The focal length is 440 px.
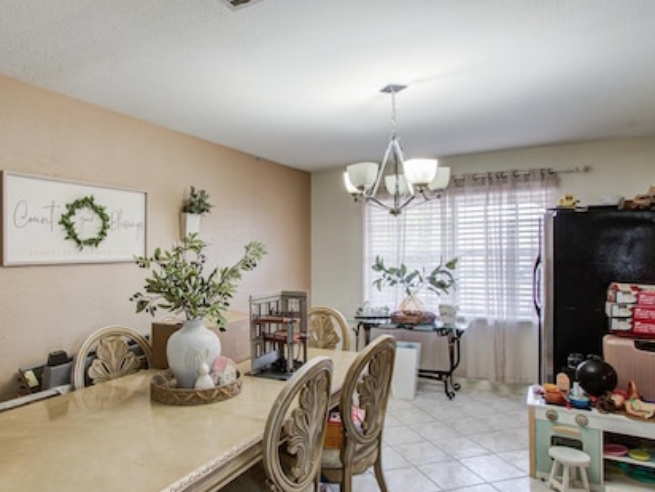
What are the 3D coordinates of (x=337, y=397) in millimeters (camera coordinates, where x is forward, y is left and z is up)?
(2105, -39, -721)

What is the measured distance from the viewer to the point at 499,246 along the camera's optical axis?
15.0 feet

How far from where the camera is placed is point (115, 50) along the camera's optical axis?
2.05 meters

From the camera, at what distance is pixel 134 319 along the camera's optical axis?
309 cm

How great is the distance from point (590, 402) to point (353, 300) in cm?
286

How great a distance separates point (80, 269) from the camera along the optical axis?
2.71 metres

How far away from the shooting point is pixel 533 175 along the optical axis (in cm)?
445

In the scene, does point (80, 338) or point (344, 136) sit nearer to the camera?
point (80, 338)

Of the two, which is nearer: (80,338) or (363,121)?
(80,338)

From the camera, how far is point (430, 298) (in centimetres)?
486

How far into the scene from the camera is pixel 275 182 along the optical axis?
481 centimetres

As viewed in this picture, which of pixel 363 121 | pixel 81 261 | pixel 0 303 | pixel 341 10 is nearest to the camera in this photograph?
pixel 341 10

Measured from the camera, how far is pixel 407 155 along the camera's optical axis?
4.67 m

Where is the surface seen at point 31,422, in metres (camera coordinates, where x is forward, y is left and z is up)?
(1.58, 1.14, -0.68)

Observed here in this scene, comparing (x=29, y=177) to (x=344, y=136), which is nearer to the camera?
(x=29, y=177)

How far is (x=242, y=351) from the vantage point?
8.58 feet

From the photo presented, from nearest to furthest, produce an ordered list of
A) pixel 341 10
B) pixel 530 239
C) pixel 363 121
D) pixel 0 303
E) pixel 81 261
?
1. pixel 341 10
2. pixel 0 303
3. pixel 81 261
4. pixel 363 121
5. pixel 530 239

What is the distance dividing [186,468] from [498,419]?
3195mm

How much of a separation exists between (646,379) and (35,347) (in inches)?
146

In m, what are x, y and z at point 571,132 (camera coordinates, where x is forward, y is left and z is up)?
(3.98, -2.05, 0.96)

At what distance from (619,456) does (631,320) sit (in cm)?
84

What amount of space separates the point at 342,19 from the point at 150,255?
2.23 metres

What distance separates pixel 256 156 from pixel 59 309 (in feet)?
8.12
